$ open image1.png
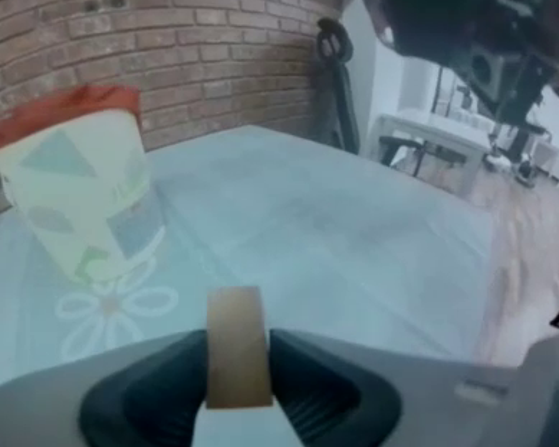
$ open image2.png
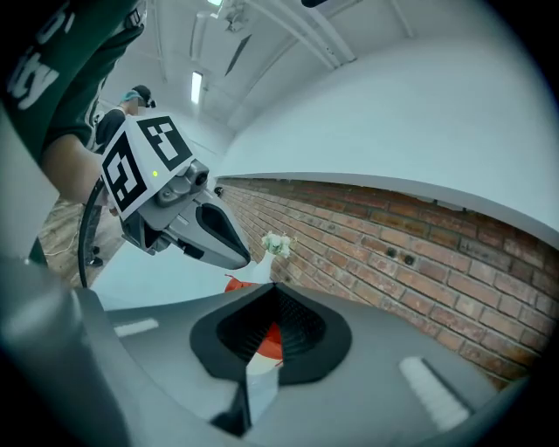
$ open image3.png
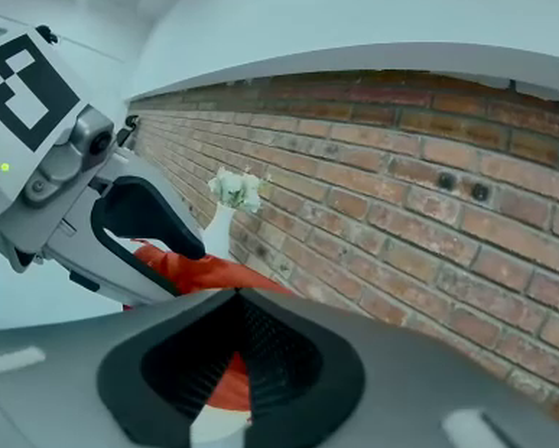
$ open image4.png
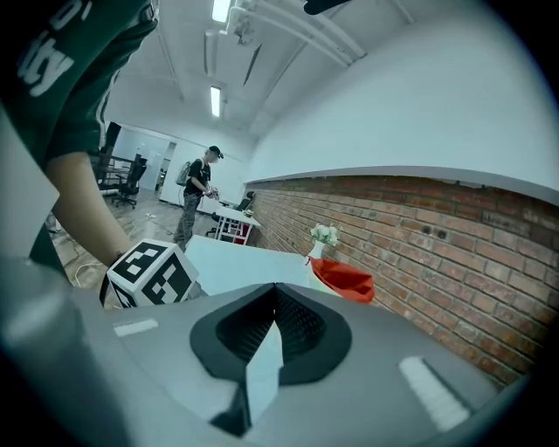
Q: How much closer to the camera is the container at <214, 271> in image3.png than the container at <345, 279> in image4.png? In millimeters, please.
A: 108 millimeters
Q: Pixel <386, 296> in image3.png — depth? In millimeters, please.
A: 471 millimeters
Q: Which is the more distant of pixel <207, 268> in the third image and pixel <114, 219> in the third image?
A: Pixel <207, 268> in the third image
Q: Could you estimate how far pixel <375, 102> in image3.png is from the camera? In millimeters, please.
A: 498 millimeters
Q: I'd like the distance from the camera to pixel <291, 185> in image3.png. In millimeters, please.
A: 654 millimeters
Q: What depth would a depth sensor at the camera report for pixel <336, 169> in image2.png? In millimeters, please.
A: 551 millimeters
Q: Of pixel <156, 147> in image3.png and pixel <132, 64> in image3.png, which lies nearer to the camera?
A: Pixel <156, 147> in image3.png
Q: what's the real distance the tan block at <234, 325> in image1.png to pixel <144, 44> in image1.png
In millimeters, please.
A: 720 millimeters
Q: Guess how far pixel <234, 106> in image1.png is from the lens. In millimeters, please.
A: 734 millimeters
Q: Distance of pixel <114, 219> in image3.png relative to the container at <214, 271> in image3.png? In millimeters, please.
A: 136 millimeters
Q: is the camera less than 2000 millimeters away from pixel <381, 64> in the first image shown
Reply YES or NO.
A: YES
